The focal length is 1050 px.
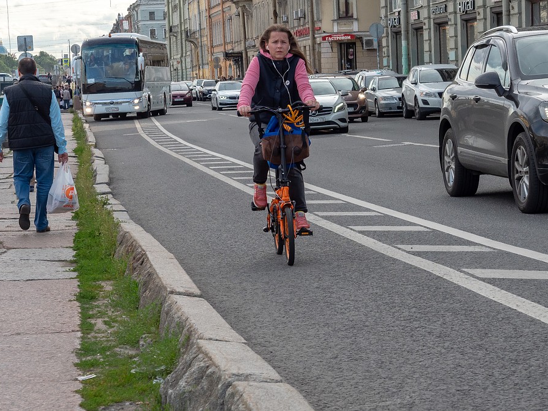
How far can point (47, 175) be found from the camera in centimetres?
1064

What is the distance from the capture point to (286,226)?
759 centimetres

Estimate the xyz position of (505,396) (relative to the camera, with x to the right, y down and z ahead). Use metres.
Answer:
(0.93, 0.77, 4.22)

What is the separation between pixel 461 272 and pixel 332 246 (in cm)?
175

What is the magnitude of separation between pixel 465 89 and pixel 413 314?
609 centimetres

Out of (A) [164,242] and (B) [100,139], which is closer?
(A) [164,242]

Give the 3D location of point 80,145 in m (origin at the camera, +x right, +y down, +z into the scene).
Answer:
(-4.66, -1.43, 25.23)

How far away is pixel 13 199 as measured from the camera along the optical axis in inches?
566

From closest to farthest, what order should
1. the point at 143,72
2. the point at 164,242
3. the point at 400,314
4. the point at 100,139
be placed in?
the point at 400,314
the point at 164,242
the point at 100,139
the point at 143,72

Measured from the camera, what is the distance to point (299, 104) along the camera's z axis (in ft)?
24.7

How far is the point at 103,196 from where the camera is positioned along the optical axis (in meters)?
12.4

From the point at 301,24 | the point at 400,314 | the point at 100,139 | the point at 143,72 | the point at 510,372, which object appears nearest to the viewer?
the point at 510,372

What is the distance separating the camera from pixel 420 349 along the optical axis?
5055mm

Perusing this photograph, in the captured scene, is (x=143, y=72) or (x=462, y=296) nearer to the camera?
(x=462, y=296)

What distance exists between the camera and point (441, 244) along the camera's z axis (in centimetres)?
829

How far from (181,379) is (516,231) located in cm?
522

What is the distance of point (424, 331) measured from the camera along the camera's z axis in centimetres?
542

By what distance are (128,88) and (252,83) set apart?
3772cm

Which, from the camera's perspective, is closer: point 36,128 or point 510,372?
point 510,372

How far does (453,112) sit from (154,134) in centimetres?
2139

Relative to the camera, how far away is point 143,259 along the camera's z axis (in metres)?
7.12

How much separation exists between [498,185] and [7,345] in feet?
28.6

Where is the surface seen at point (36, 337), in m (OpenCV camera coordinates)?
(-1.29, 0.72, 5.69)
